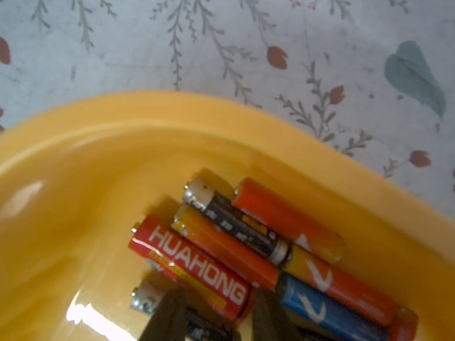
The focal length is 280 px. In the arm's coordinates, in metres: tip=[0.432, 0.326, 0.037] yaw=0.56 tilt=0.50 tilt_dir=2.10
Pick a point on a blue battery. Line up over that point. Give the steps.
Blue battery: at (331, 314)
Spot straight below the gripper: (220, 307)
Gap right in the image: about 0.039 m
Gap up in the image: about -0.003 m
Image right, in the arm's axes = (cos(yaw), sin(yaw)) = (cos(0.56), sin(0.56)) = (0.847, 0.531)
Image up, in the arm's axes = (-sin(yaw), cos(yaw)) = (-0.531, 0.847)
Move = gap right * image right + gap up * image up = 0.039 * (0.847, 0.531) + (-0.003) * (-0.531, 0.847) = (0.035, 0.018) m
Goal = tip + move = (0.432, 0.326) + (0.035, 0.018) = (0.467, 0.344) m
Length of the move = sqrt(0.035^2 + 0.018^2) = 0.039 m
Lined up already (within 0.02 m)? 0.039 >= 0.02, so no
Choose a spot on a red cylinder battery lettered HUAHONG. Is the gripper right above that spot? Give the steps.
Red cylinder battery lettered HUAHONG: at (193, 269)
Spot straight below the gripper: (220, 307)
Gap right in the image: about -0.009 m
Gap up in the image: about 0.012 m
Image right, in the arm's axes = (cos(yaw), sin(yaw)) = (cos(0.56), sin(0.56)) = (0.847, 0.531)
Image up, in the arm's axes = (-sin(yaw), cos(yaw)) = (-0.531, 0.847)
Move = gap right * image right + gap up * image up = -0.009 * (0.847, 0.531) + 0.012 * (-0.531, 0.847) = (-0.014, 0.005) m
Goal = tip + move = (0.432, 0.326) + (-0.014, 0.005) = (0.418, 0.331) m
Length of the move = sqrt((-0.014)^2 + 0.005^2) = 0.015 m
Lined up (within 0.02 m)? 0.015 < 0.02, so yes
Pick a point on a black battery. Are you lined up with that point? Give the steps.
Black battery: at (208, 333)
Spot straight below the gripper: (220, 307)
Gap right in the image: about -0.004 m
Gap up in the image: about -0.010 m
Image right, in the arm's axes = (cos(yaw), sin(yaw)) = (cos(0.56), sin(0.56)) = (0.847, 0.531)
Image up, in the arm's axes = (-sin(yaw), cos(yaw)) = (-0.531, 0.847)
Move = gap right * image right + gap up * image up = -0.004 * (0.847, 0.531) + (-0.010) * (-0.531, 0.847) = (0.002, -0.011) m
Goal = tip + move = (0.432, 0.326) + (0.002, -0.011) = (0.434, 0.315) m
Length of the move = sqrt(0.002^2 + (-0.011)^2) = 0.011 m
Lined up (within 0.02 m)? 0.011 < 0.02, so yes
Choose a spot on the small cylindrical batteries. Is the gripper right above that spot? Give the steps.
Small cylindrical batteries: at (256, 266)
Spot straight below the gripper: (220, 307)
Gap right in the image: about 0.013 m
Gap up in the image: about 0.013 m
Image right, in the arm's axes = (cos(yaw), sin(yaw)) = (cos(0.56), sin(0.56)) = (0.847, 0.531)
Image up, in the arm's axes = (-sin(yaw), cos(yaw)) = (-0.531, 0.847)
Move = gap right * image right + gap up * image up = 0.013 * (0.847, 0.531) + 0.013 * (-0.531, 0.847) = (0.004, 0.018) m
Goal = tip + move = (0.432, 0.326) + (0.004, 0.018) = (0.436, 0.344) m
Length of the move = sqrt(0.004^2 + 0.018^2) = 0.018 m
Lined up (within 0.02 m)? 0.018 < 0.02, so yes
